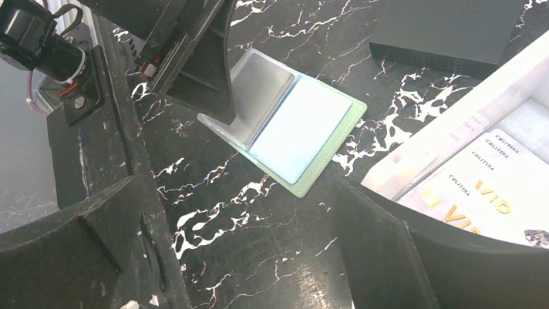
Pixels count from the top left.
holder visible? yes
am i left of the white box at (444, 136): yes
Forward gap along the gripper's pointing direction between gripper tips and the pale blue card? 0.074 metres
